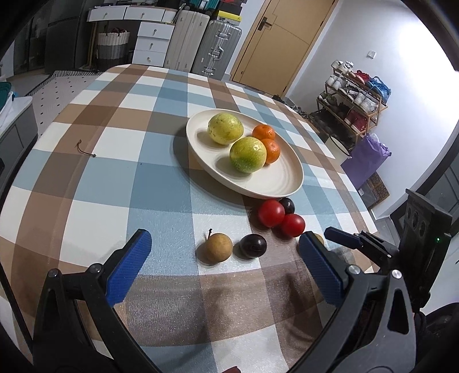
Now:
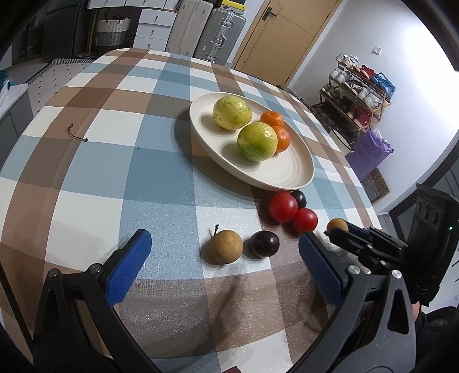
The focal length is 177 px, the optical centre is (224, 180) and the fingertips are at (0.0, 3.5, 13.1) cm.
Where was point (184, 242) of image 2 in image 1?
[181, 244]
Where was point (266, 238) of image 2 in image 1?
[254, 240]
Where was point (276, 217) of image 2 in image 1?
[265, 222]
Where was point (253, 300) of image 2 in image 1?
[243, 295]
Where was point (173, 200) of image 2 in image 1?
[172, 209]
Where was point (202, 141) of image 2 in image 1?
[197, 156]
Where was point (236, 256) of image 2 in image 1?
[226, 255]
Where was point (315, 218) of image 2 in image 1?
[302, 223]
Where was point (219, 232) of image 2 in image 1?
[212, 235]
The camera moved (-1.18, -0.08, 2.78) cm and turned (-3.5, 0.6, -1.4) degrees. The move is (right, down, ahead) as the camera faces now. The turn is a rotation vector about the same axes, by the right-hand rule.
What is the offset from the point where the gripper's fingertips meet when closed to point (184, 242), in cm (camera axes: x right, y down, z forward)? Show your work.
In image 1: (181, 244)
Lens distortion: too large to triangulate
Depth ≈ 15.9 cm
Right of the camera ≈ -3.9 cm
Down from the camera ≈ 5.9 cm
Offset = (right, down, depth) - fingertips = (-3.9, 5.9, 15.9) - (0.0, 3.5, 13.1) = (-3.9, 2.4, 2.8) cm
Would closing now pinch that exact spot? no
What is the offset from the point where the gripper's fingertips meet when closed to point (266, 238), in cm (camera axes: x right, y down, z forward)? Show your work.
In image 1: (254, 240)
Lens distortion: small
Corrected for the turn = (254, 240) rotated by (3.5, -0.6, 1.4) degrees = (250, 229)
Shift in x = 250 - 266 = -16 px
Pixels from centre = 250 - 224 = 26 px
Depth = (focal length · move right - pixels from centre · move ahead) / shift = (177 · (-1.18) - 26 · 2.78) / (-16) = (-208.86 - 72.28) / (-16) = -281.14 / (-16) = 17.6 cm
Right of the camera ≈ 4.4 cm
Down from the camera ≈ 6.1 cm
Offset = (right, down, depth) - fingertips = (4.4, 6.1, 17.6) - (0.0, 3.5, 13.1) = (4.4, 2.6, 4.5) cm
Would closing now pinch that exact spot? no
